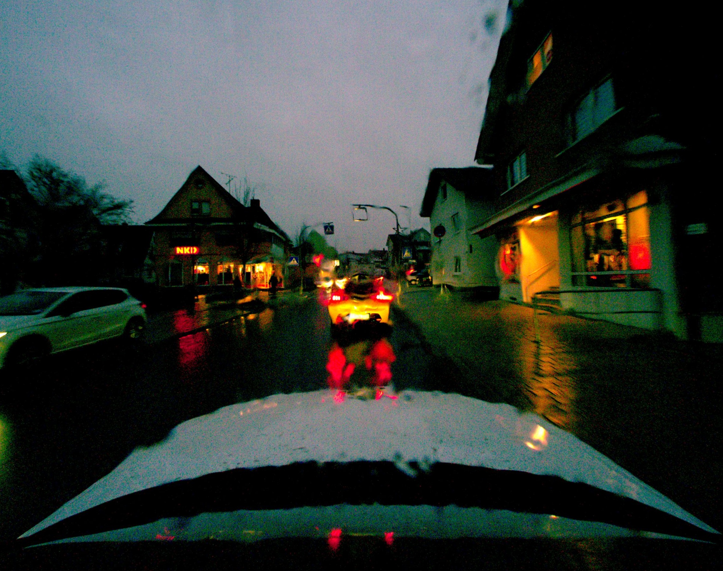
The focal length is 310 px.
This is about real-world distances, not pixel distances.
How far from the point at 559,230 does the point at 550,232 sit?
2.48m

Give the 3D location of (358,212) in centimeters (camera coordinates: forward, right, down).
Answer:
(1995, -26, -467)

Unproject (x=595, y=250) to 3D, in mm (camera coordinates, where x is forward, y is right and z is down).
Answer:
(8183, 6074, -914)

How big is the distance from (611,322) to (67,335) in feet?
38.4

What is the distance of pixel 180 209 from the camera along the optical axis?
31254 millimetres

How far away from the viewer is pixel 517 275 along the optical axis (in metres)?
12.6

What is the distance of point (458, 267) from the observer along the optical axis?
20668 millimetres

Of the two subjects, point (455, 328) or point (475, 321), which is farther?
point (475, 321)

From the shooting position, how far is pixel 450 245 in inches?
860

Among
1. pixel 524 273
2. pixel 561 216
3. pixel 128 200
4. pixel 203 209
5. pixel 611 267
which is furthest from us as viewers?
pixel 203 209

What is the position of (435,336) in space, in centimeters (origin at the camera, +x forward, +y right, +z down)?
(744, 173, 119)

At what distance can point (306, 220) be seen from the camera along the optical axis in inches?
1028

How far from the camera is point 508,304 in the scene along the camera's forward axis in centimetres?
1237

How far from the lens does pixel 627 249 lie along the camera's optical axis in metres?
7.01

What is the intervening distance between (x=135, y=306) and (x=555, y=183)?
436 inches

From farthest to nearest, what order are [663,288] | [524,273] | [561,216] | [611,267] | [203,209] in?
[203,209] → [524,273] → [561,216] → [611,267] → [663,288]

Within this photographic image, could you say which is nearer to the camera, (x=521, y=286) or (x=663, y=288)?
(x=663, y=288)

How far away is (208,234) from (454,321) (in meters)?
29.7

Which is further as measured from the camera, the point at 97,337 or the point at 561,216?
the point at 561,216

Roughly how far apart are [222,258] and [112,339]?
2641cm

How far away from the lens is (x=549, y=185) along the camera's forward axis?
25.8ft

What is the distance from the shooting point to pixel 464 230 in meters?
19.1

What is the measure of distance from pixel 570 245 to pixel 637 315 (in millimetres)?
2861
